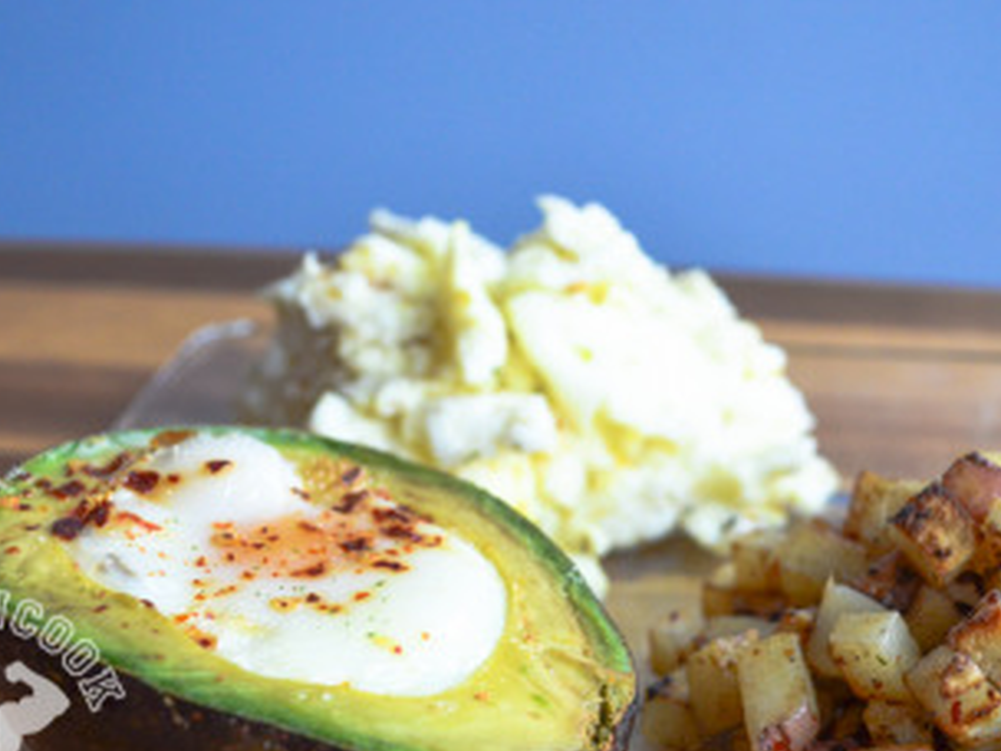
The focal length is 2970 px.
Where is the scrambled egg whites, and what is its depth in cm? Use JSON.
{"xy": [548, 377], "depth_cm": 53.6}
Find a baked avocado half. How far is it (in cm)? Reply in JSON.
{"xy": [301, 653], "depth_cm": 40.8}
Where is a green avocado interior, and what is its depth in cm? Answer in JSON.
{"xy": [439, 732], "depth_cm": 40.1}
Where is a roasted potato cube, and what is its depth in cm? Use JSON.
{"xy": [778, 703], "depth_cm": 44.2}
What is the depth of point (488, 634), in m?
0.421
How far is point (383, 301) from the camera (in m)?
0.548
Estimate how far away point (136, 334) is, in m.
0.670
